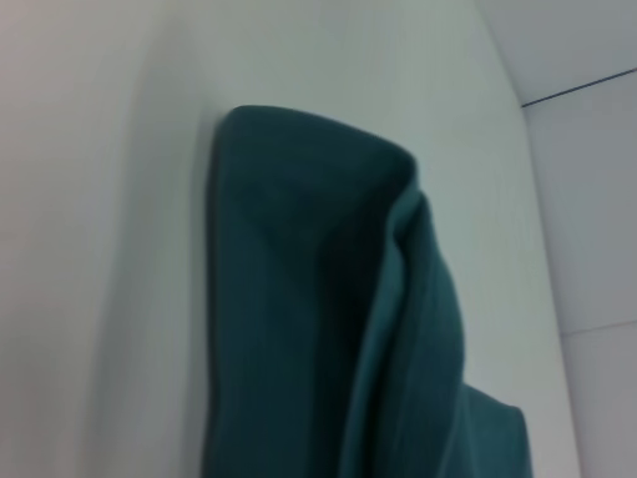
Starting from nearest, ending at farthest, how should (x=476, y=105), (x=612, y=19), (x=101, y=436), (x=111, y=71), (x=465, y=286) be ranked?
1. (x=101, y=436)
2. (x=111, y=71)
3. (x=465, y=286)
4. (x=476, y=105)
5. (x=612, y=19)

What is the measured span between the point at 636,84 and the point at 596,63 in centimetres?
6.3

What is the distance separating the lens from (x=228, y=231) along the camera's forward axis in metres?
0.272

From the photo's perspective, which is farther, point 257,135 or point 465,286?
point 465,286

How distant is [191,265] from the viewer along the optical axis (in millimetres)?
259

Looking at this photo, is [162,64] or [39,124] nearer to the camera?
[39,124]

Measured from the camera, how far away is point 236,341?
0.835ft

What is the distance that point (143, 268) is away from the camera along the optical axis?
235 mm

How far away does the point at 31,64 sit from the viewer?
214mm

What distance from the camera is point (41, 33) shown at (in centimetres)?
22.0

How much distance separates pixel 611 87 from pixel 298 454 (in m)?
0.991

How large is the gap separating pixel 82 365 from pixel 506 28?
93.0 cm

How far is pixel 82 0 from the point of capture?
0.795 ft

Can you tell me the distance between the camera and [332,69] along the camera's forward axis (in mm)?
442

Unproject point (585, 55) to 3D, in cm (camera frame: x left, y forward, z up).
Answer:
(-36.6, 105.8, 25.2)

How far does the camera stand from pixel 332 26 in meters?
0.460

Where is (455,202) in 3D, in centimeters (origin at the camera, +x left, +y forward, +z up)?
(-11.4, 63.7, 3.0)

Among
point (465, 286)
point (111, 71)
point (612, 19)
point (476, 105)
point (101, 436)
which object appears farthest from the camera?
point (612, 19)

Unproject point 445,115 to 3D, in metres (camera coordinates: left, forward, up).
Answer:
(-0.114, 0.683, 0.111)

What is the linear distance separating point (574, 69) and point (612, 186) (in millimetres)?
183

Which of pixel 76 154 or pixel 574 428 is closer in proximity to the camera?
pixel 76 154

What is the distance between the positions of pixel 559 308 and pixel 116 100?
82.4 centimetres

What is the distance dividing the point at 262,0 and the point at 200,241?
0.160 m
